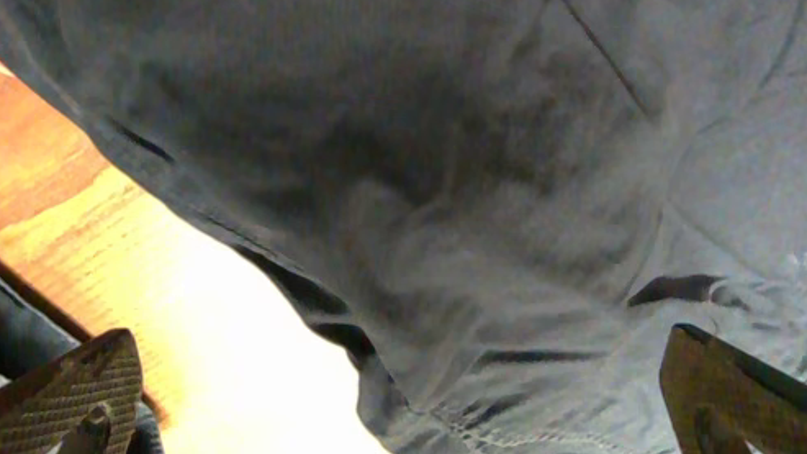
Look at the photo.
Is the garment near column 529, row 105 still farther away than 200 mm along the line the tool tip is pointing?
No.
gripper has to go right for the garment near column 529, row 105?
Yes.
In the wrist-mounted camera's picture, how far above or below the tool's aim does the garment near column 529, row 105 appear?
Up: 25 mm.
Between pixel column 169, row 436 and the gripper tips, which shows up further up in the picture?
The gripper tips.
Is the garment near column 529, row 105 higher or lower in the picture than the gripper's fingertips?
Higher.
